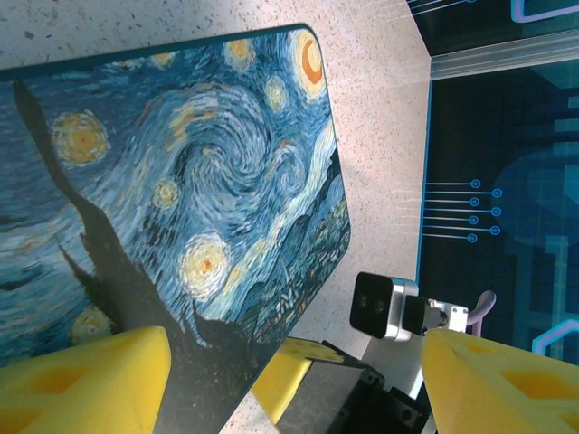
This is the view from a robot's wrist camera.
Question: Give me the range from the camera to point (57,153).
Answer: 7.9 centimeters

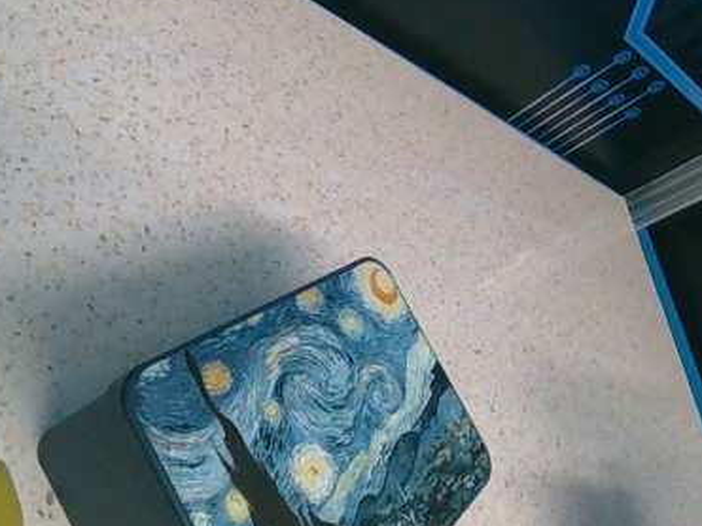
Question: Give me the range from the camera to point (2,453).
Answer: 29.2 centimeters

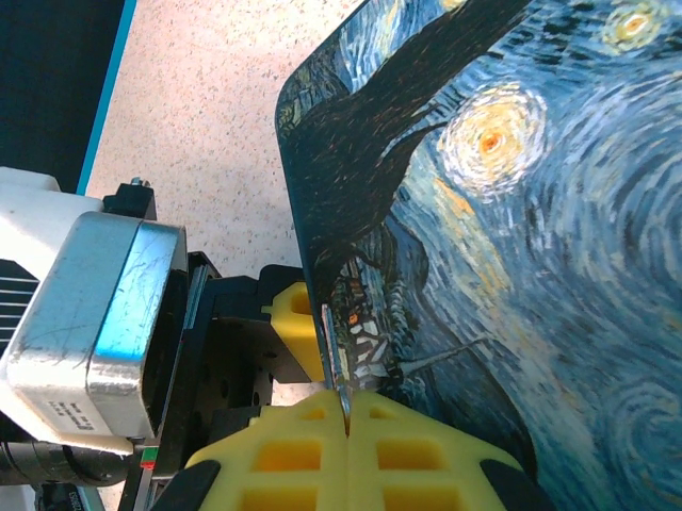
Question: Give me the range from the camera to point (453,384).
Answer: 8.4 centimeters

